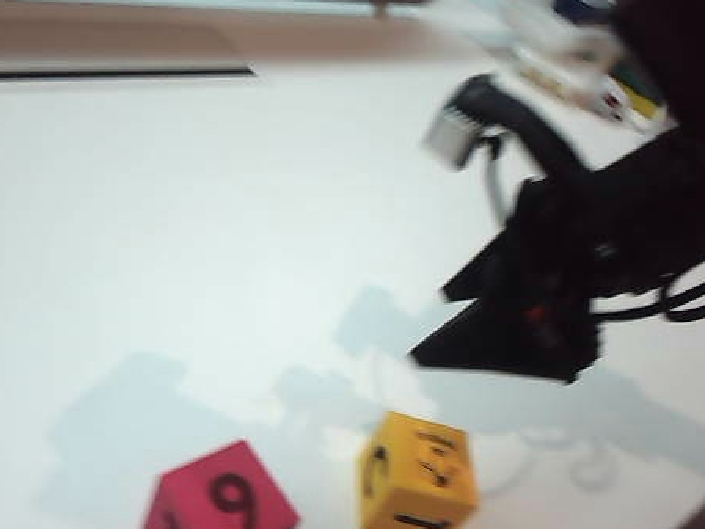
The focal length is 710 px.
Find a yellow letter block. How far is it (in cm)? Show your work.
Location: (416, 474)
Edges: (358, 467), (476, 494)
Size in the image = sqrt((476 - 358)**2 + (494 - 467)**2) = 121 px
True size ~ 7.1 cm
Depth = focal length * true size / size in the image = 710 * 7.1 / 121 = 41.7 cm
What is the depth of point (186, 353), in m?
0.453
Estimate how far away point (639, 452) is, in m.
0.534
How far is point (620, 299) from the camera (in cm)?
67.7
